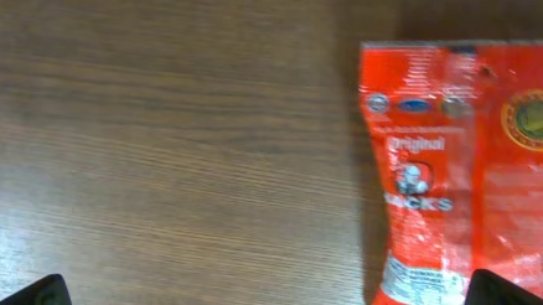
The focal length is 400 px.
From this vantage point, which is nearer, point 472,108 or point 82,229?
point 472,108

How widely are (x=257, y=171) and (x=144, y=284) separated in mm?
100

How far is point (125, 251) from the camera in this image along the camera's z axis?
238 mm

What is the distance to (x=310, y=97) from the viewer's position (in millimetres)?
217

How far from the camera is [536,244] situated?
17.3cm

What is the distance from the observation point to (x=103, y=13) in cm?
20.3

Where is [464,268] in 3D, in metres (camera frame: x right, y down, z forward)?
(0.092, 0.055, 0.190)

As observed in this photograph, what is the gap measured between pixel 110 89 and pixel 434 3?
174 millimetres

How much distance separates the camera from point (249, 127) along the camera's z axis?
0.220 m

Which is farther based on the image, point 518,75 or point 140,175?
point 140,175

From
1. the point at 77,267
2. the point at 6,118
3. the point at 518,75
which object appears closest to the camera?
the point at 518,75

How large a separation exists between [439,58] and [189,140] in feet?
0.435

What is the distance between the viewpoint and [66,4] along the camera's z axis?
0.201 m

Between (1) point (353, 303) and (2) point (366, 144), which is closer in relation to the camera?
(2) point (366, 144)

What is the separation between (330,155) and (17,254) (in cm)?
19.3

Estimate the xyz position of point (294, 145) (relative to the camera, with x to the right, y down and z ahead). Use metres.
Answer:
(0.013, -0.004, 0.224)

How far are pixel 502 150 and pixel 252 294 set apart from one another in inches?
6.35

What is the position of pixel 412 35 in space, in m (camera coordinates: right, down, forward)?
(0.073, -0.061, 0.210)

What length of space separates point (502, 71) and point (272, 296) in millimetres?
177

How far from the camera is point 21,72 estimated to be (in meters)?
0.209

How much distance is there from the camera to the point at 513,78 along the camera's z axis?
0.177 meters

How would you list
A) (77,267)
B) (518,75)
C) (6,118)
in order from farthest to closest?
1. (77,267)
2. (6,118)
3. (518,75)

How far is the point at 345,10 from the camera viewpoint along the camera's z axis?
8.09 inches
